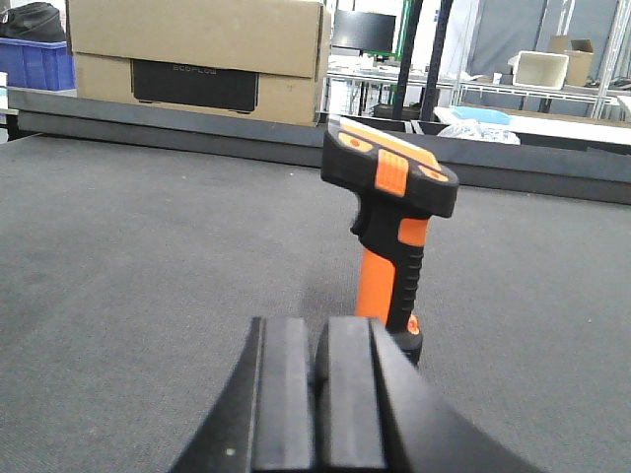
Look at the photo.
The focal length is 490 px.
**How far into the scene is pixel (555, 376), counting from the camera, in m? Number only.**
0.395

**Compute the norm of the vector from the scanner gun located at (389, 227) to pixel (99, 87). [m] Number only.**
0.844

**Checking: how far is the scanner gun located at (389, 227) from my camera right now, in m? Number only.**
0.349

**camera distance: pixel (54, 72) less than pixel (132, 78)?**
No

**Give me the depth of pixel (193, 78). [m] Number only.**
0.964

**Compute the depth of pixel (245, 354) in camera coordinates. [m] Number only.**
0.099

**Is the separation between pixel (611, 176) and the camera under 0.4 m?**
No

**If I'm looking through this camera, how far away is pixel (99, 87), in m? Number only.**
0.981

